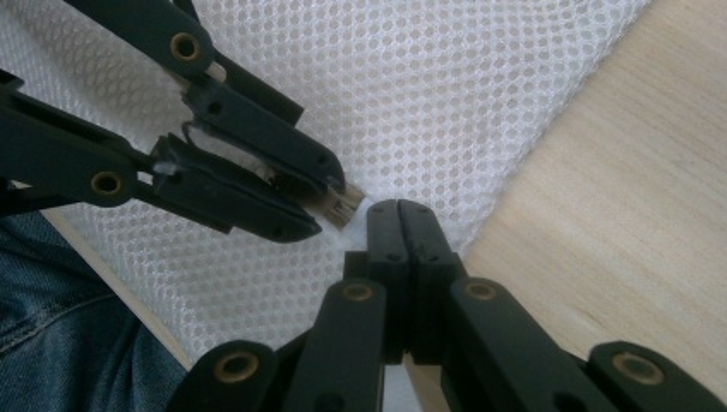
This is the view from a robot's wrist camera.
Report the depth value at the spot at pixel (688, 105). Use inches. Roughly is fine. 4 inches
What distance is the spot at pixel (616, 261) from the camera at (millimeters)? 106 millimeters
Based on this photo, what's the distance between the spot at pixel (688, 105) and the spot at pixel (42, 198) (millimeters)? 163 millimeters
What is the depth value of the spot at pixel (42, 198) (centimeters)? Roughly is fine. 8 centimeters
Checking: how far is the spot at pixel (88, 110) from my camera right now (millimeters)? 126 millimeters
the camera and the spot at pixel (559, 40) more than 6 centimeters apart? yes
